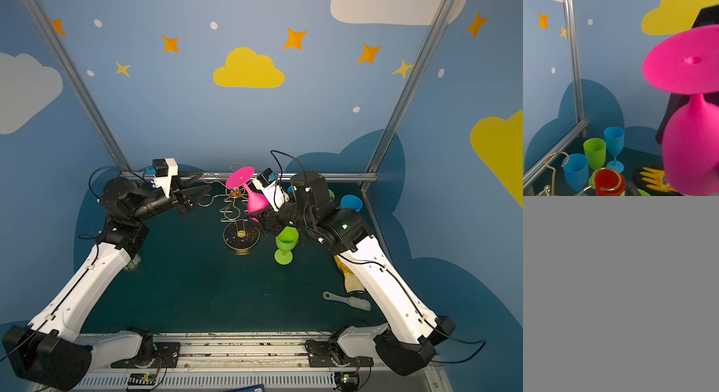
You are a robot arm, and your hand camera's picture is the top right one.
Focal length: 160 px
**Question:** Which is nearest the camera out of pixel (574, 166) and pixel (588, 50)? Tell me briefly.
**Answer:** pixel (574, 166)

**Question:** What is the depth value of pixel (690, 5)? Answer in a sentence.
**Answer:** The depth is 66.5 centimeters.

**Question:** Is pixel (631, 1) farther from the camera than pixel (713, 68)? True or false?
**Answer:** true

